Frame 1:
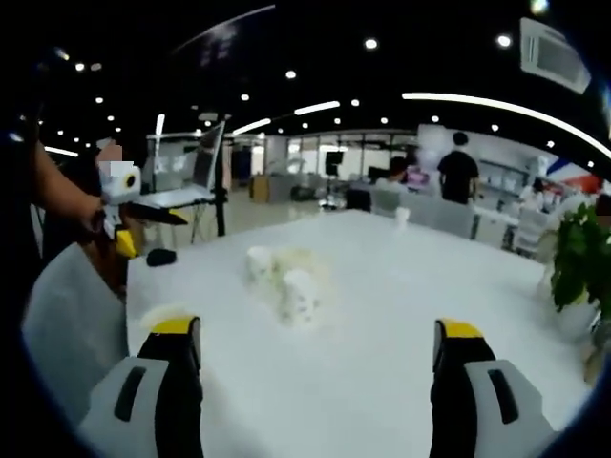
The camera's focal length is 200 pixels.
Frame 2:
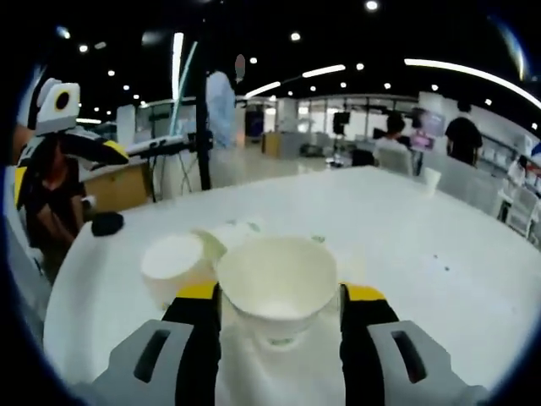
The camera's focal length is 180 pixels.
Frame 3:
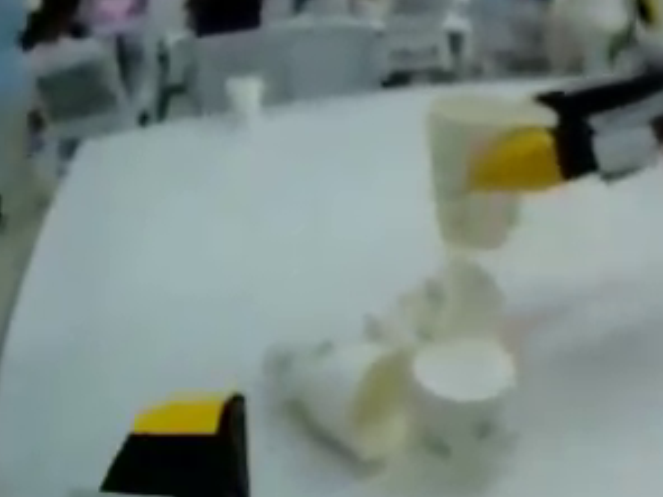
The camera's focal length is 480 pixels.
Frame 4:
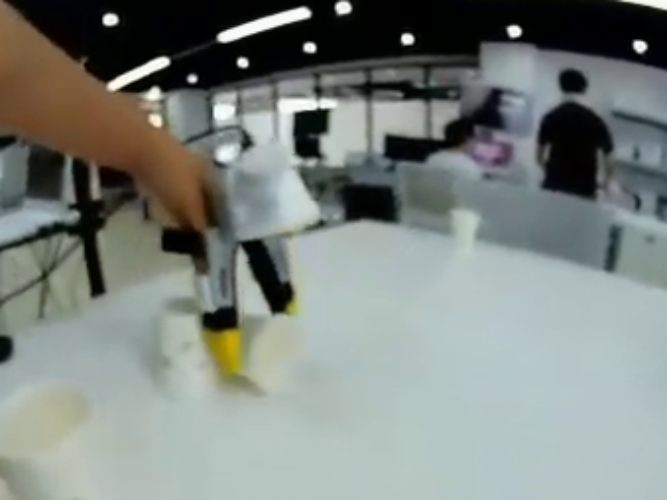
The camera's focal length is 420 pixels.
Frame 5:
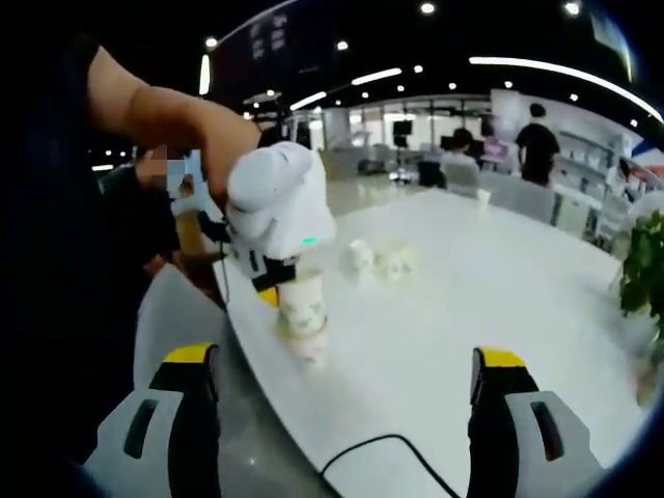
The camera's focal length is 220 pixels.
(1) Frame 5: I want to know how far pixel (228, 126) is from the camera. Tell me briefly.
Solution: 18 centimetres from the camera.
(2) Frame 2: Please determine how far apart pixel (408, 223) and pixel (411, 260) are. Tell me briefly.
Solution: Just about 16 centimetres.
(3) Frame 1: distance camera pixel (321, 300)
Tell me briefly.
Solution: Around 30 centimetres.
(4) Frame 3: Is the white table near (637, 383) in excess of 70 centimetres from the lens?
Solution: no
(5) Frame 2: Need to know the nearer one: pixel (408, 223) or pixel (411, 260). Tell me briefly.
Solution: Pixel (411, 260) is closest.
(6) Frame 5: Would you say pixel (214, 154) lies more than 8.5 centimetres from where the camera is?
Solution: yes
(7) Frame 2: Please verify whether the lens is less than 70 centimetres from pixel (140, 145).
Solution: yes
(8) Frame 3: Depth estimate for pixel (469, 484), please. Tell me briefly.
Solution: Looks like 27 centimetres.
